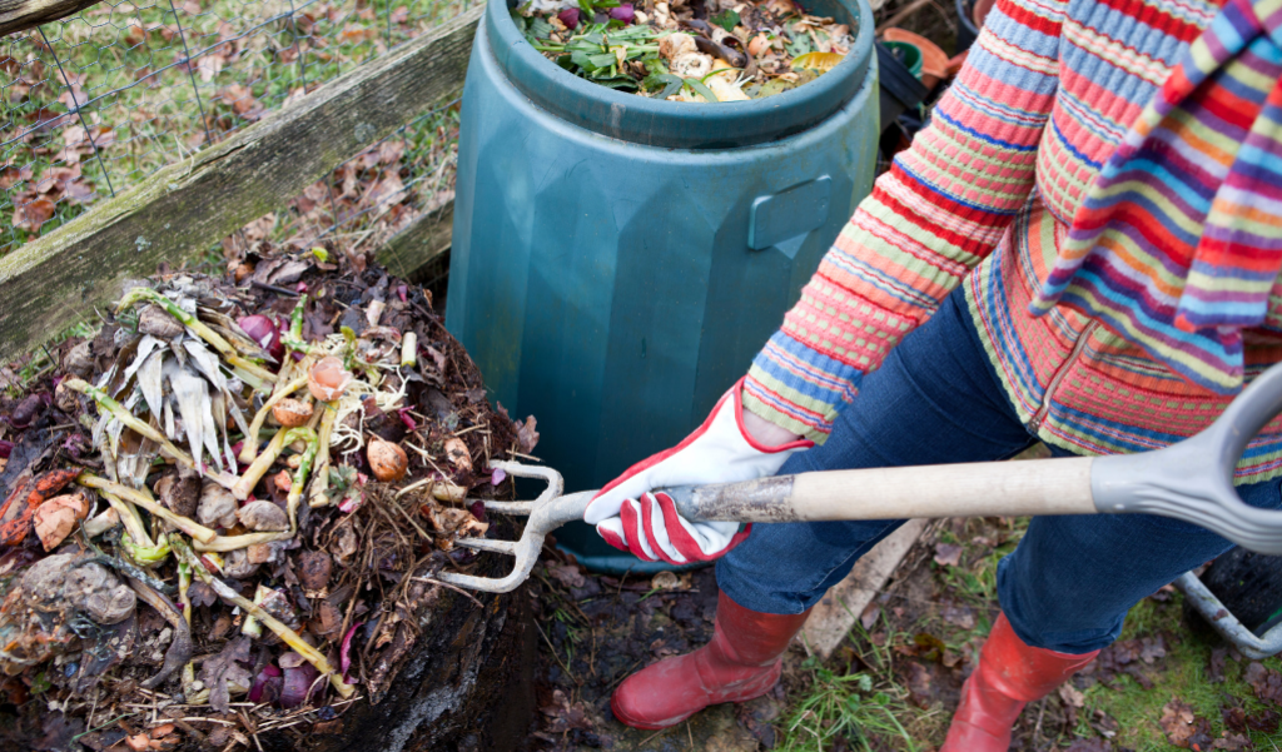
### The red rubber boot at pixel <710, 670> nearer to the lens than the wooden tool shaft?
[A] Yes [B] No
[B] No

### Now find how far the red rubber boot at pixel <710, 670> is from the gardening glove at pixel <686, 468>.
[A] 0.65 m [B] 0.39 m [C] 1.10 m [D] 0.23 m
[A] 0.65 m

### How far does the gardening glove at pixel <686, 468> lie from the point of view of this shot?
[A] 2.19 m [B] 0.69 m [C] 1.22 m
[C] 1.22 m

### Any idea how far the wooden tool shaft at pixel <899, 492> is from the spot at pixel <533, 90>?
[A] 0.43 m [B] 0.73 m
[B] 0.73 m

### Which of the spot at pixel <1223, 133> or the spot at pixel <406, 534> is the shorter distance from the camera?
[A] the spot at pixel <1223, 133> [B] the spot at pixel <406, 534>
[A] the spot at pixel <1223, 133>

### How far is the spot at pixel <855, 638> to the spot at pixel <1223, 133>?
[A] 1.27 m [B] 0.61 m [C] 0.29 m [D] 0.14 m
[A] 1.27 m

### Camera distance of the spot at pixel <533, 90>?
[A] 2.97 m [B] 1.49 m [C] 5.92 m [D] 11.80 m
[B] 1.49 m

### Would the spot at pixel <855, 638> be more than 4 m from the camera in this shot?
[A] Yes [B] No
[B] No

